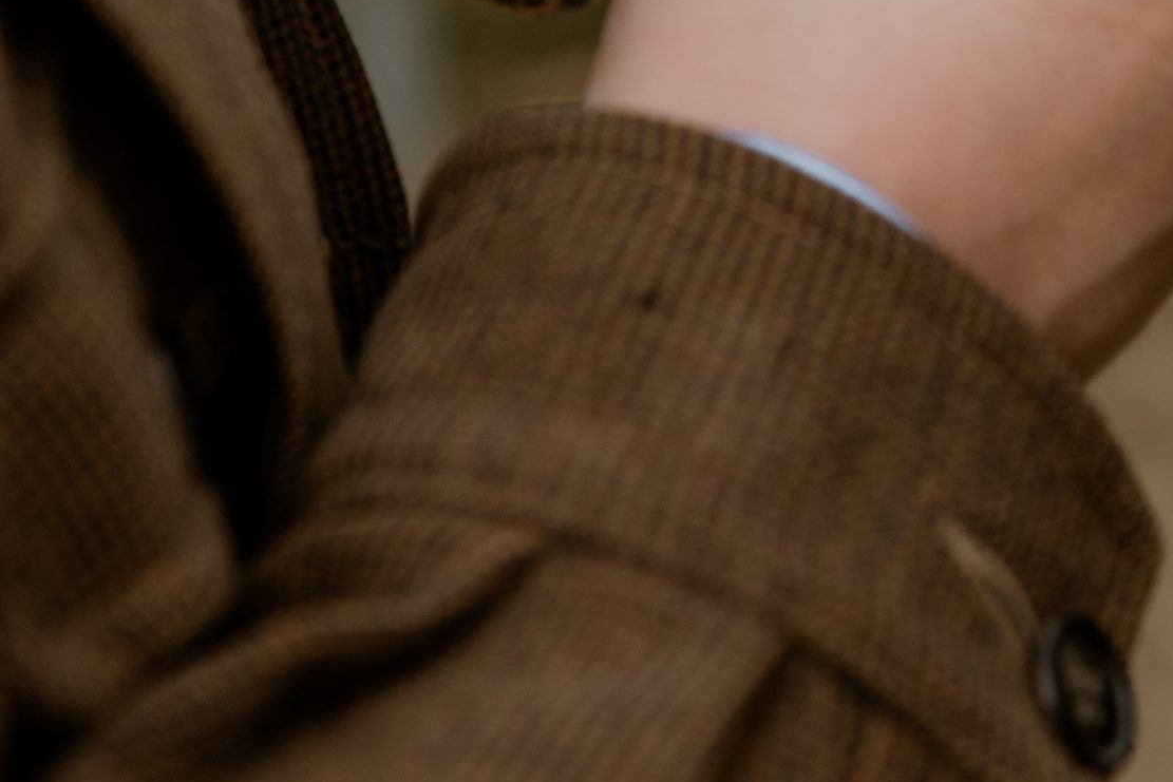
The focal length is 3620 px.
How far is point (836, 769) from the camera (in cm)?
48.2
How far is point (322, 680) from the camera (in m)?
0.49
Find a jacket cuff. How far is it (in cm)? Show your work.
Position in the image: (764, 423)
Opposite edges: (429, 212), (1127, 643)
Size in pixels = √((1127 − 429)² + (643 − 212)²) = 820 px
Actual size ≈ 11.2 cm
Depth = focal length × actual size ÷ size in pixels = 3620 × 11.2 ÷ 820 = 49.4 cm
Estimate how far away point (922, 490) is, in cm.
49.5
